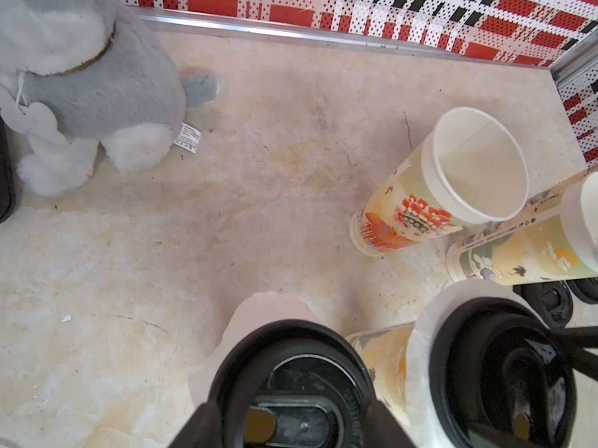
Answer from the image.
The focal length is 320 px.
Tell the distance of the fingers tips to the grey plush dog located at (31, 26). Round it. I'd put it at 0.23 m.
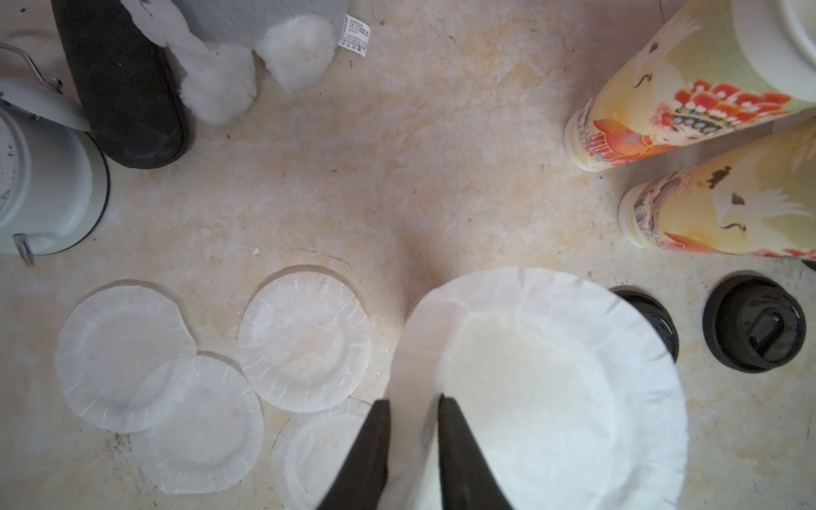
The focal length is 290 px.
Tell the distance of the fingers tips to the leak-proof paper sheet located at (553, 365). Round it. I'd put it at 0.05 m.
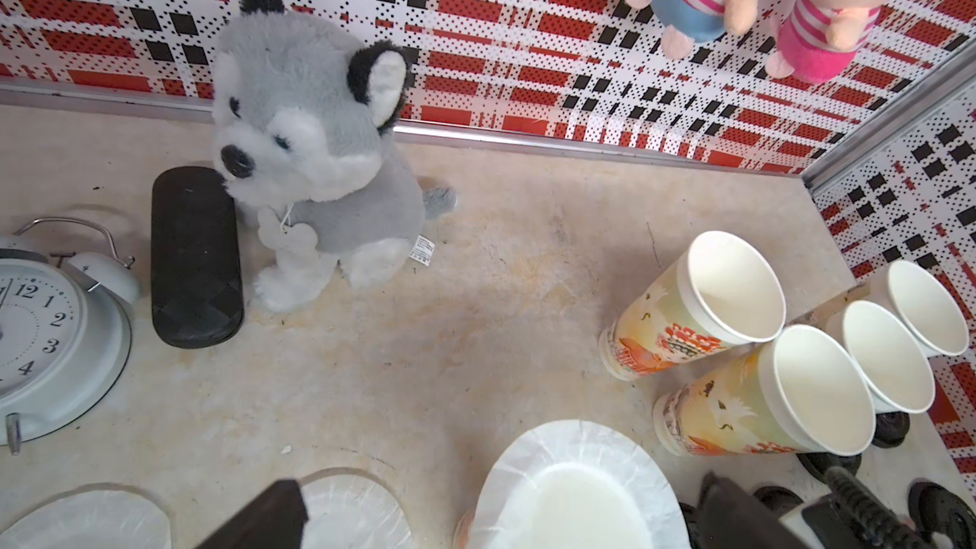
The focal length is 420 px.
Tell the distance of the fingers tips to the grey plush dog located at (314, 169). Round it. I'd put it at 0.23 m.
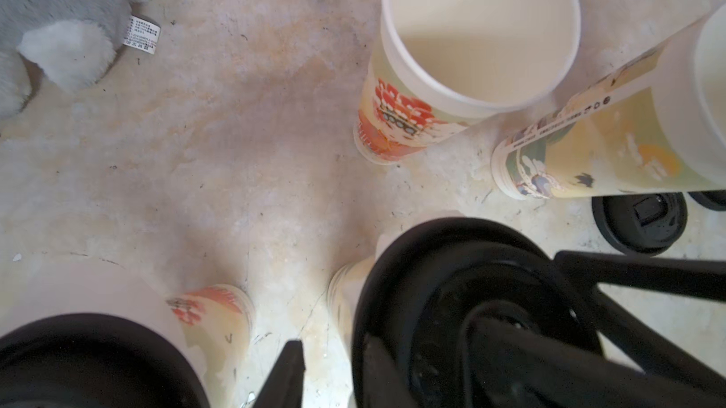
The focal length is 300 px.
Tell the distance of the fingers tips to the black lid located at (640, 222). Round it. I'd put it at 0.36 m.
